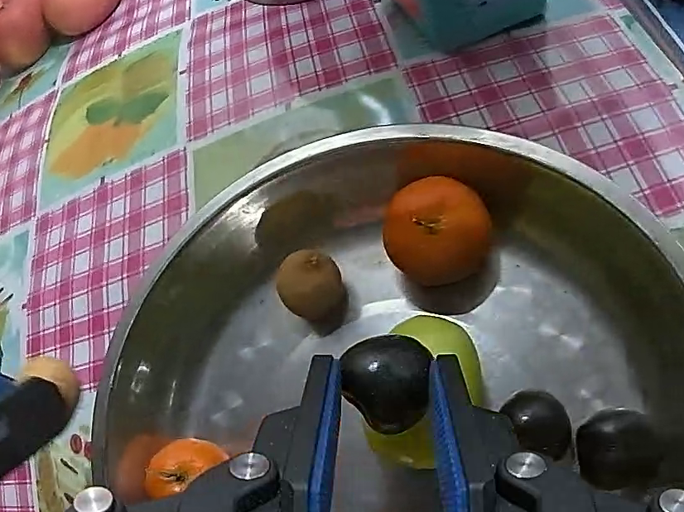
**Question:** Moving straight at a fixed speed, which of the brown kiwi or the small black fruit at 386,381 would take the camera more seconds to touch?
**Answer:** The brown kiwi.

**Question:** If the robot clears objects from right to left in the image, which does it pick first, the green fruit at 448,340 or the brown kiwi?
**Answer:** The green fruit.

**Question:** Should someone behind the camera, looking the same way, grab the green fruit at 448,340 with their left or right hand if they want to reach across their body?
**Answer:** Left.

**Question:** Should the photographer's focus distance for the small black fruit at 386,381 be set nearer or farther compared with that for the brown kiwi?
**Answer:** Nearer.

